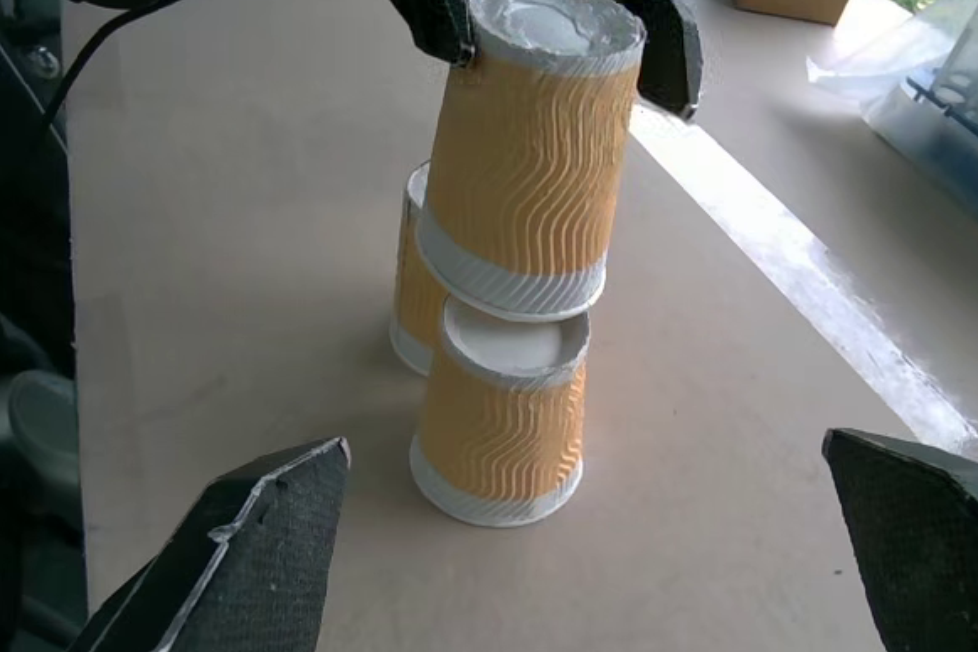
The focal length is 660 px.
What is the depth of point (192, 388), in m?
0.292
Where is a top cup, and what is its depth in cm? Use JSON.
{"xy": [532, 120], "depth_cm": 18.2}
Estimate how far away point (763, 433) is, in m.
0.313
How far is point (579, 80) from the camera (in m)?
0.177
